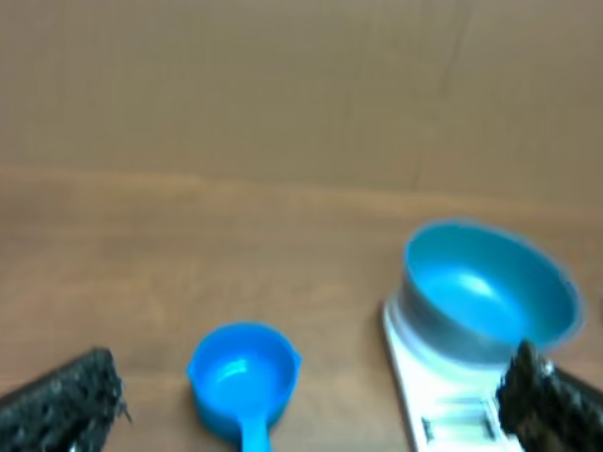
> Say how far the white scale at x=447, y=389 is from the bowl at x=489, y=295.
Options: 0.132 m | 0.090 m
0.132 m
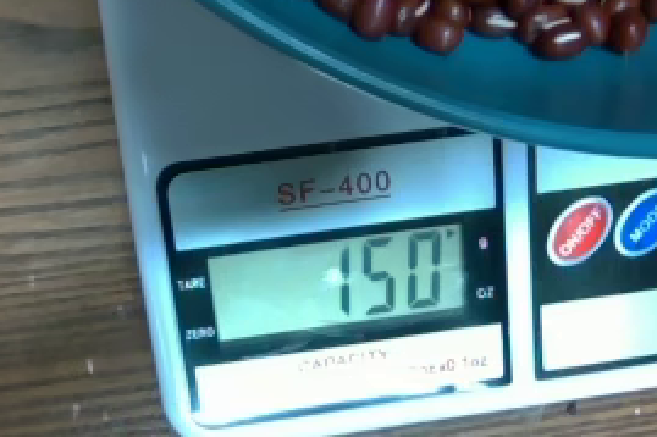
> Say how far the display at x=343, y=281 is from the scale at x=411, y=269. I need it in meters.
0.014 m
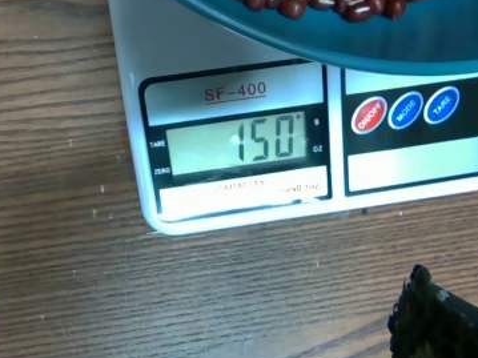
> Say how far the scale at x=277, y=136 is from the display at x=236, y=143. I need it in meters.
0.016 m
